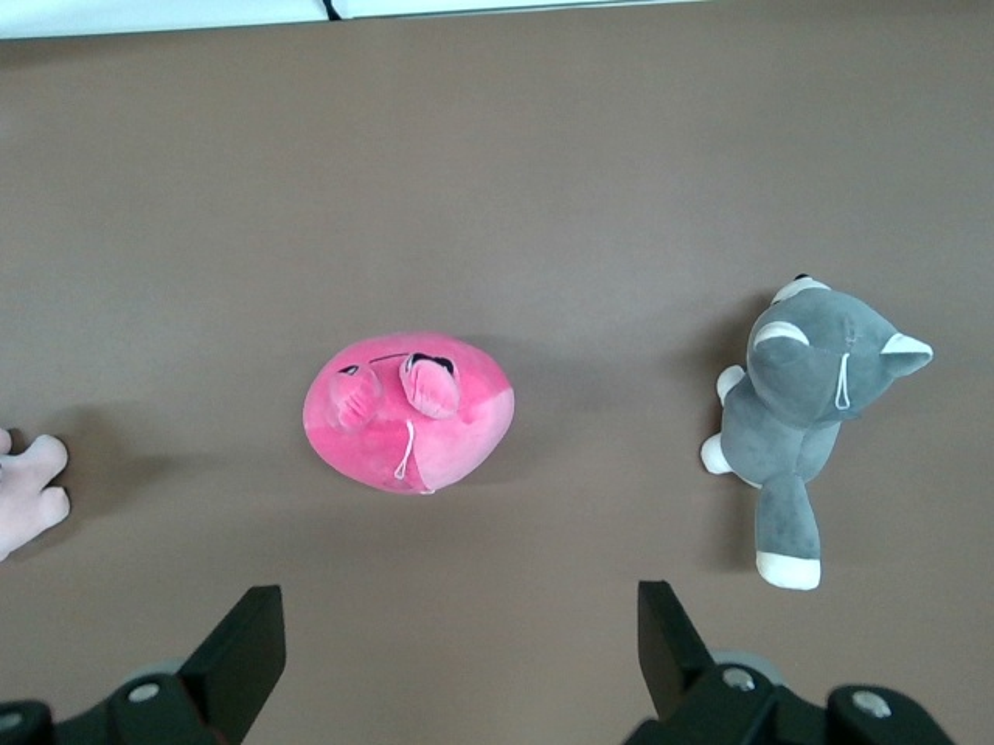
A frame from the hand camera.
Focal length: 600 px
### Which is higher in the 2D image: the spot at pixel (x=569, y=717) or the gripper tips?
In the 2D image, the gripper tips appear higher than the spot at pixel (x=569, y=717).

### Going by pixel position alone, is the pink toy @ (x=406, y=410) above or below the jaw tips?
In the image, the pink toy @ (x=406, y=410) is above the jaw tips.

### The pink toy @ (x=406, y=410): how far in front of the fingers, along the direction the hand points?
Something like 30.6 cm.

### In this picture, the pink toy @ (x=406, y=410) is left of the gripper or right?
The answer is left.

